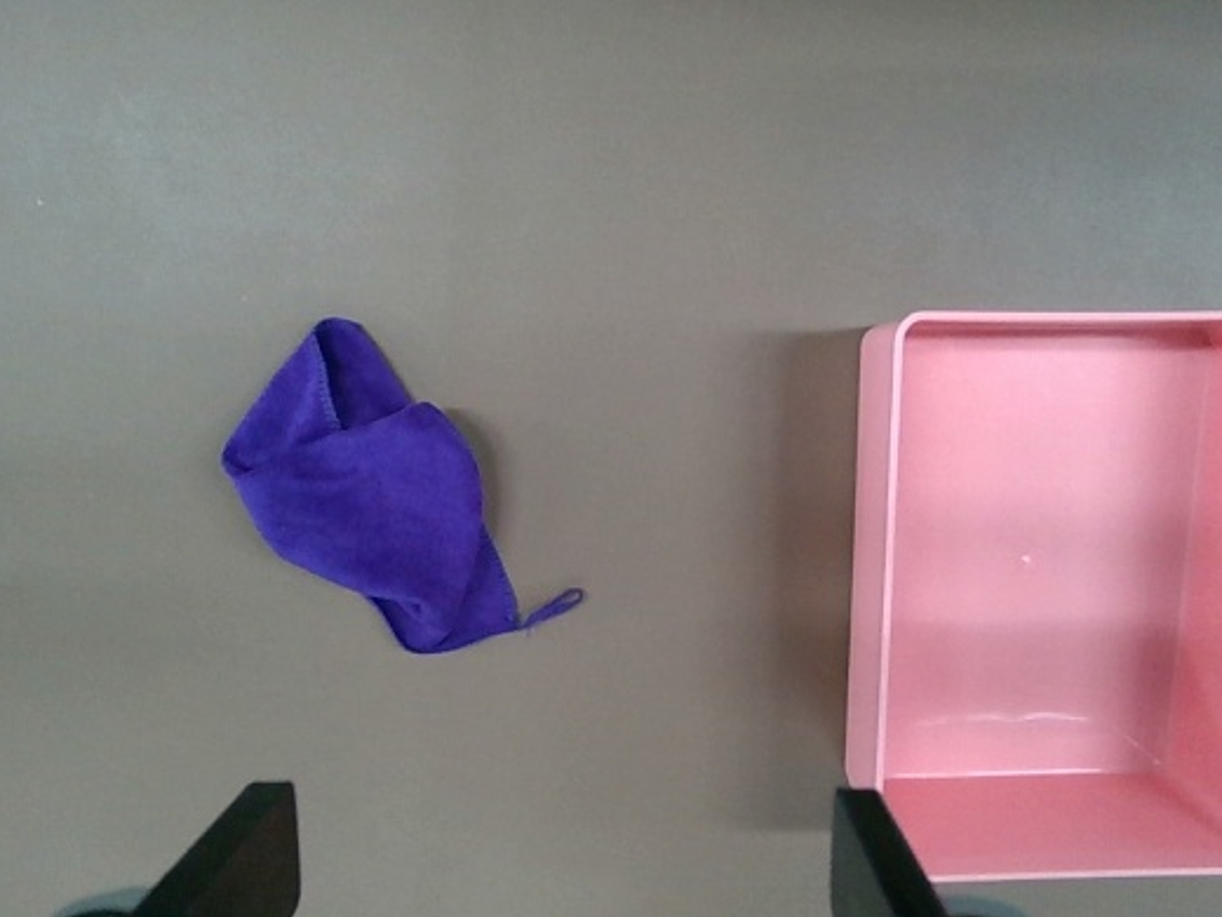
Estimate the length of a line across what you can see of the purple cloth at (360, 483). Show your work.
True span ≈ 20.8 cm
Edges: (267, 387), (505, 632)
Span in the image = √((505 − 267)² + (632 − 387)²) = 342 px
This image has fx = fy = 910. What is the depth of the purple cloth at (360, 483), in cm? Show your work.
Distance from the camera = focal length × true span / span in the image = 910 × 20.8 / 342 = 55.3 cm
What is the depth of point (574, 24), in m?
0.522
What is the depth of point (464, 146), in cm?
53.2
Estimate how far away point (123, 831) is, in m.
0.607
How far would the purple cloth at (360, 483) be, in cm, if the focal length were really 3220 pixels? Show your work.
Distance from the camera = focal length × true span / span in the image = 3220 × 20.8 / 342 = 195.8 cm
